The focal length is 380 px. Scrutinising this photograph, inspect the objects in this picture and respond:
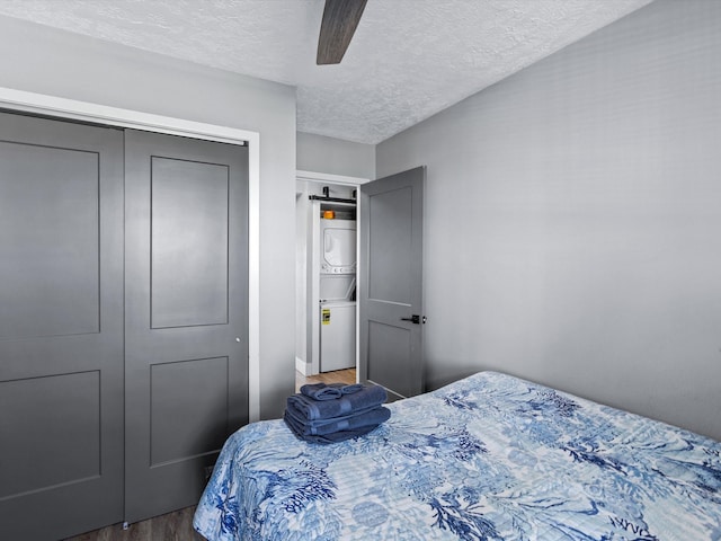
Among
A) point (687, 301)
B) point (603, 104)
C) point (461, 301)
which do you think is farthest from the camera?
point (461, 301)

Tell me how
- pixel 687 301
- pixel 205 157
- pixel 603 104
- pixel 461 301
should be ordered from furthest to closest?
pixel 461 301 > pixel 205 157 > pixel 603 104 > pixel 687 301

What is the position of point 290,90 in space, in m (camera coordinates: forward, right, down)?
(2.59, -0.47, -1.21)

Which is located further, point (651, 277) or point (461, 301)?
point (461, 301)

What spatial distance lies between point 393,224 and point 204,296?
167cm

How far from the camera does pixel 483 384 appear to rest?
2141 millimetres

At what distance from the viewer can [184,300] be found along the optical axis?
2264 mm

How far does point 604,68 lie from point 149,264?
2.62 m

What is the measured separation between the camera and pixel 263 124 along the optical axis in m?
2.51

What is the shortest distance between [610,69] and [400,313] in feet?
6.84

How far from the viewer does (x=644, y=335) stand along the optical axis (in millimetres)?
1776

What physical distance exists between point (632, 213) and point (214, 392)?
97.3 inches

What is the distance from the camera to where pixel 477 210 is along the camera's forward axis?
269 cm

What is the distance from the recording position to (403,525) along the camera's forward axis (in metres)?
1.03

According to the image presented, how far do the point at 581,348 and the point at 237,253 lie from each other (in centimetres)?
205

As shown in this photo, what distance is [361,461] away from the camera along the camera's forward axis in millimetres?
1355

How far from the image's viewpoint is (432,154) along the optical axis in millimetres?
3111

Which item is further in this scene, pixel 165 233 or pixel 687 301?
pixel 165 233

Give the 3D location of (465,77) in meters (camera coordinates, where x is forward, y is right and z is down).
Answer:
(2.44, 0.67, -1.22)

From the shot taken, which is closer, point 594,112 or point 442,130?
point 594,112

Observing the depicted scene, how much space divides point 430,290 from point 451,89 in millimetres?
1480

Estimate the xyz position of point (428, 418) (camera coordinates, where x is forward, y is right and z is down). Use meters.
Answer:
(1.75, 0.31, 0.67)

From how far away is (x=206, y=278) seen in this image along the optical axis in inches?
91.4
